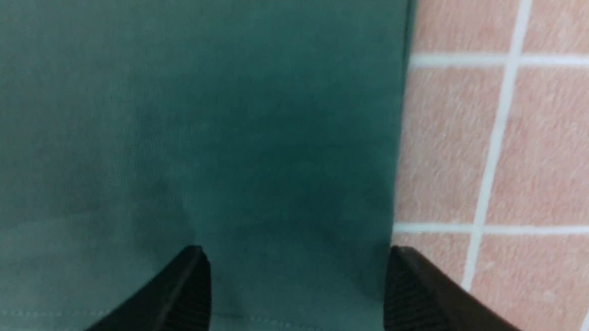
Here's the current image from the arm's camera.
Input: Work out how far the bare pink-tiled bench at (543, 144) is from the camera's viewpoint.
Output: It's 113 mm away.
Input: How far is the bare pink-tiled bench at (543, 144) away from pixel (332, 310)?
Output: Roughly 72 mm.
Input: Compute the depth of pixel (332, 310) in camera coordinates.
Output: It's about 134 mm away.
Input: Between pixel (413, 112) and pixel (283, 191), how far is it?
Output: I'd say 38 mm.
